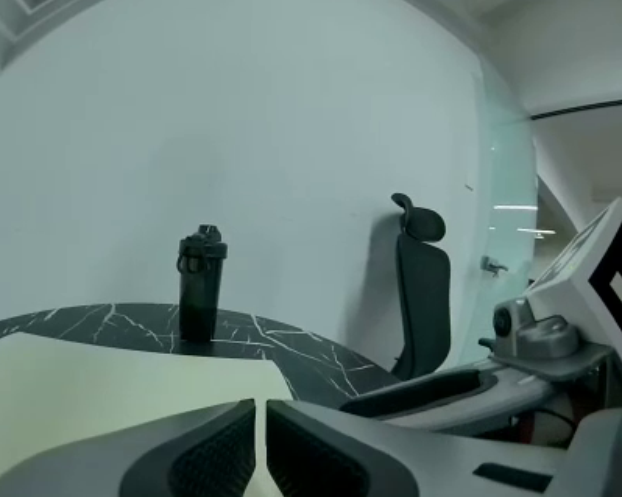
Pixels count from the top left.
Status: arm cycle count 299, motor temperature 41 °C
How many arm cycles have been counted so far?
The arm cycle count is 299.
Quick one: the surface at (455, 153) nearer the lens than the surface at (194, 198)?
Nope
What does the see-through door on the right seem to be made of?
Clear glass
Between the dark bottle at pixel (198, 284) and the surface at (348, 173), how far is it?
Approximately 80.2 cm
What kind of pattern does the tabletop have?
It has white, marble-like veins running across a dark surface.
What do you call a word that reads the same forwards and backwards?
A word like that is called a palindrome.
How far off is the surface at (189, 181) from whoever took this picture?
Approximately 71.3 cm
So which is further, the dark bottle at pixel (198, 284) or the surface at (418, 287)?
The surface at (418, 287)
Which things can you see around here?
I can see a dark bottle, a marble-look table, a pale sheet, a black office chair, a glass door and parts of a gripper.
